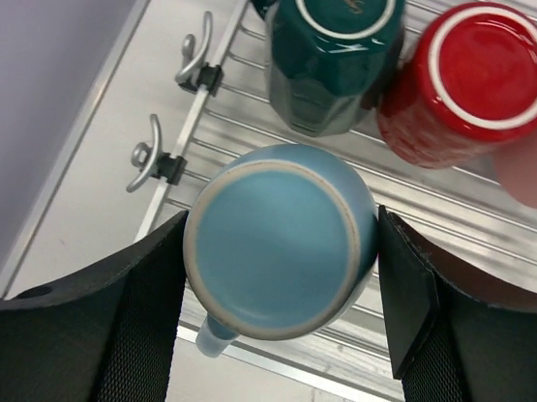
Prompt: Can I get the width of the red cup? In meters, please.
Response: Around 0.075 m.

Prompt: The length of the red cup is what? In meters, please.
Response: Around 0.108 m.

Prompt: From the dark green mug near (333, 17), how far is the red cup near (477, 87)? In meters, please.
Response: Around 0.087 m.

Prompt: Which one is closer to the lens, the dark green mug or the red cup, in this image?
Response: The dark green mug.

